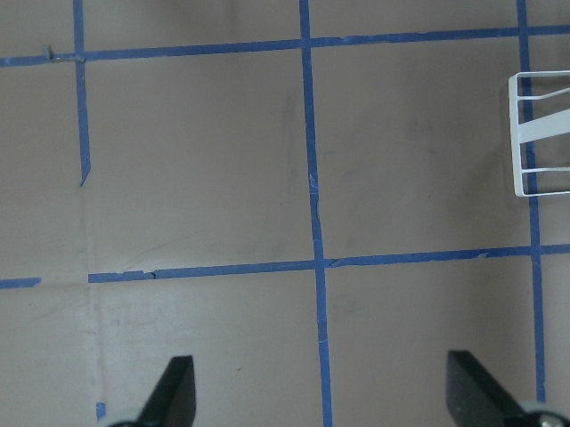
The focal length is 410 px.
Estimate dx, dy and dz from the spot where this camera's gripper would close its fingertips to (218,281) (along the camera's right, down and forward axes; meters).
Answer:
(-0.086, 0.016, 0.291)

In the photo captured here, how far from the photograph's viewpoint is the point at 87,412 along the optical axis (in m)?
0.45

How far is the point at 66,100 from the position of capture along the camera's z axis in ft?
1.46

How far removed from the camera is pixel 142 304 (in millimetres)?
451

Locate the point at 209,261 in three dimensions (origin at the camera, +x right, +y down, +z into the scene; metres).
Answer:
(-0.084, 0.053, 0.450)

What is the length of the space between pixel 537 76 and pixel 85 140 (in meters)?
0.49

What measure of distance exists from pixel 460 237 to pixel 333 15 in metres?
0.28

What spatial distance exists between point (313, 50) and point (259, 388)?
0.37 metres

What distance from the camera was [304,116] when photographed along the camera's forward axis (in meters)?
0.45

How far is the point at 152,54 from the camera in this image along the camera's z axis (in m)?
0.45

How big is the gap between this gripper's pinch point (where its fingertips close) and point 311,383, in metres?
0.32

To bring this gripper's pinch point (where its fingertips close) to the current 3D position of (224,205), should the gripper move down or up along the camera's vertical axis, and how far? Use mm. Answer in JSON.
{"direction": "up", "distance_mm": 66}

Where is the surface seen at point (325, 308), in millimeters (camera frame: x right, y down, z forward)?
(42, 103, 452)

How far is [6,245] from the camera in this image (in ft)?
1.47

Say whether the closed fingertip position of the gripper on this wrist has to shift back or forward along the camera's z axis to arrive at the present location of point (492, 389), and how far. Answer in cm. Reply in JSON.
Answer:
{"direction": "back", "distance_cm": 4.3}

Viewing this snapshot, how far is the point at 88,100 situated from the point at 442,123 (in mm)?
382

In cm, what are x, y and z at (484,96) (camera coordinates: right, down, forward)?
(21.4, -12.7, 44.8)

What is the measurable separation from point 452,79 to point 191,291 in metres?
0.36

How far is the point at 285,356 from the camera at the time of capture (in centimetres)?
45.3

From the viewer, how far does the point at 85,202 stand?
0.45 meters

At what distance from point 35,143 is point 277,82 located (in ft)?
0.89

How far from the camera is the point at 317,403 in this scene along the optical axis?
45.5 cm
